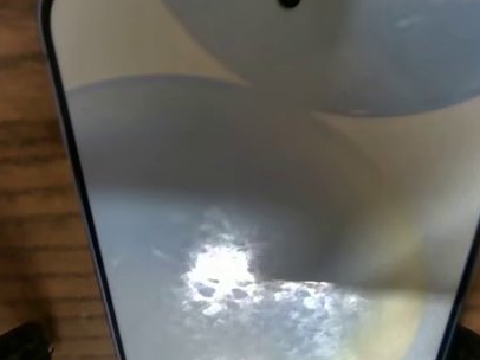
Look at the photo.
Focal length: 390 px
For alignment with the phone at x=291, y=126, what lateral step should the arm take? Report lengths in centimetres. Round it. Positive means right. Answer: +1
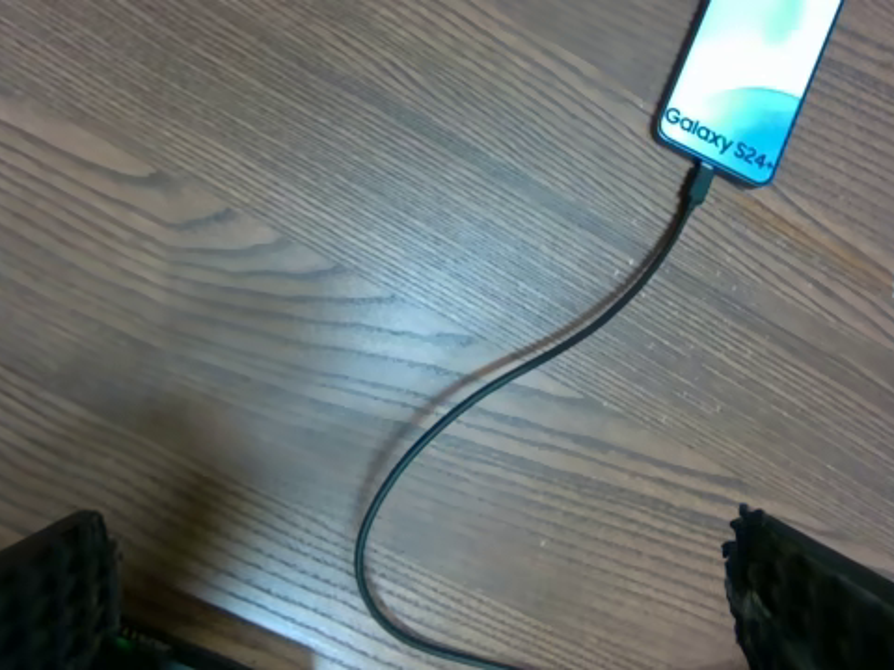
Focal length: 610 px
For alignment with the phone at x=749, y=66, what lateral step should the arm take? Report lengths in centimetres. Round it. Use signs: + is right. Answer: +19
